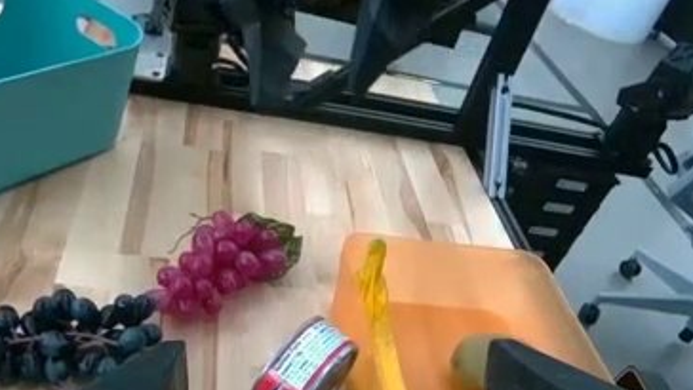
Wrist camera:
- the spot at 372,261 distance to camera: 464mm.
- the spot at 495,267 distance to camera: 551mm.
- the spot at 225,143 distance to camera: 697mm.
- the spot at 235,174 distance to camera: 653mm.
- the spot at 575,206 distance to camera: 926mm.
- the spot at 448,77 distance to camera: 972mm.
